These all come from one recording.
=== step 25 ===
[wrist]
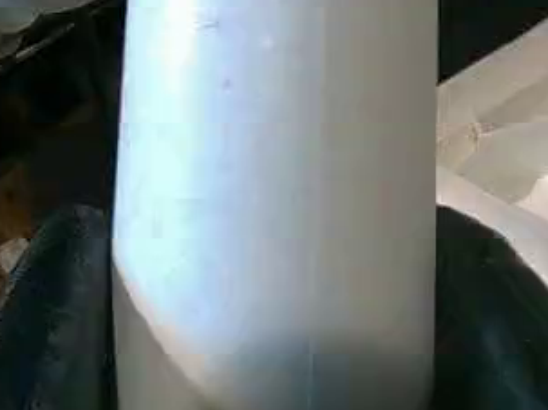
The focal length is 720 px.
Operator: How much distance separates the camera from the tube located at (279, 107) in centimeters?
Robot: 7.9
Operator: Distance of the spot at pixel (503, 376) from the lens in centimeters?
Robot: 7.4
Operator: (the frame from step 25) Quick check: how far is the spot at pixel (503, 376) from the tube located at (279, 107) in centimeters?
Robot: 3.6
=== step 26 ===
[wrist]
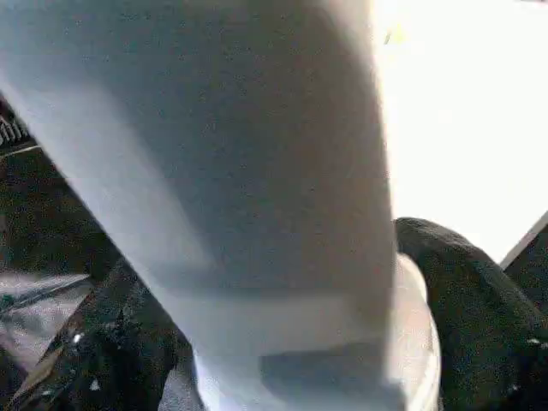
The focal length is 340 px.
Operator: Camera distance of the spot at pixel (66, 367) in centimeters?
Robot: 5.6
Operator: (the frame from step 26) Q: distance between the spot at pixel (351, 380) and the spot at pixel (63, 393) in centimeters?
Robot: 5.2
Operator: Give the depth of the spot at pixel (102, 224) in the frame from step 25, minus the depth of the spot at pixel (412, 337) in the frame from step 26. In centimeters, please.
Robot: 2.2
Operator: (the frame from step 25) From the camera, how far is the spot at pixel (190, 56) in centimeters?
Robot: 8.1
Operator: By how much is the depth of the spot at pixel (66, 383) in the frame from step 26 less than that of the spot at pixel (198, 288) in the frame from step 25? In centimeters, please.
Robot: 2.3
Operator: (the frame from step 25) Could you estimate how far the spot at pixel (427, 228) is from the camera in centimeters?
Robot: 8.7
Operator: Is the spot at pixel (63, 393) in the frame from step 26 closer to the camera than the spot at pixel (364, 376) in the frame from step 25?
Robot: Yes.
